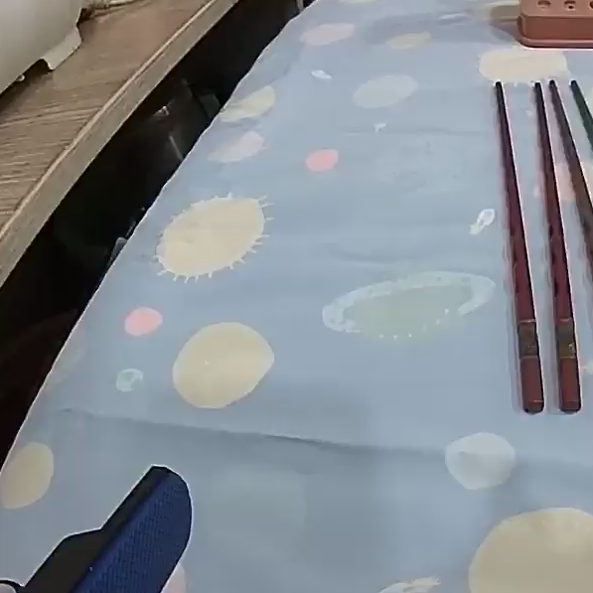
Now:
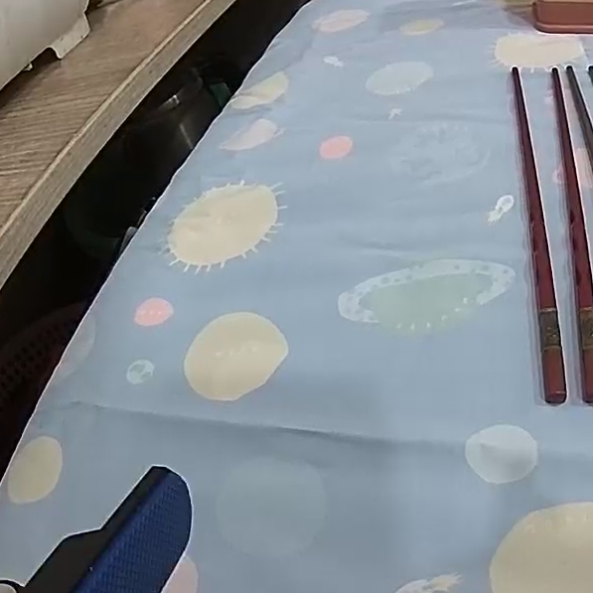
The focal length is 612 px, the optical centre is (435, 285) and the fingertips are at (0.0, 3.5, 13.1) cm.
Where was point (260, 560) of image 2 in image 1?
[245, 564]
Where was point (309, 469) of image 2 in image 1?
[292, 475]
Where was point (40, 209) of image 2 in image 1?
[33, 219]
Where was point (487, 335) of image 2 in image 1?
[468, 345]
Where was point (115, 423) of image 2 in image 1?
[106, 430]
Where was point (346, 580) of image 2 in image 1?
[328, 583]
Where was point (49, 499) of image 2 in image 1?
[40, 503]
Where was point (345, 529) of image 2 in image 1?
[328, 533]
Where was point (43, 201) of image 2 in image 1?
[35, 211]
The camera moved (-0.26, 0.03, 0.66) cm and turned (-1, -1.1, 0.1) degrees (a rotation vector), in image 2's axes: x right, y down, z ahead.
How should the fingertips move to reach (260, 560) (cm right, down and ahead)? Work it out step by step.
In image 1: (245, 564)
Lens distortion: too large to triangulate
Estimated depth: about 18.6 cm
Right of the camera: about -5.9 cm
Down from the camera: about 9.3 cm
From the fingertips = (right, down, depth) - fingertips = (-5.9, 9.3, 18.6) - (0.0, 3.5, 13.1) = (-5.9, 5.8, 5.5) cm
Between the fingers? no
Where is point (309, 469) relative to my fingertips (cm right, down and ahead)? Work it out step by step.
In image 1: (292, 475)
Lens distortion: too large to triangulate
Estimated depth: about 20.9 cm
Right of the camera: about -4.5 cm
Down from the camera: about 6.6 cm
From the fingertips = (right, down, depth) - fingertips = (-4.5, 6.6, 20.9) - (0.0, 3.5, 13.1) = (-4.5, 3.1, 7.8) cm
Between the fingers? no
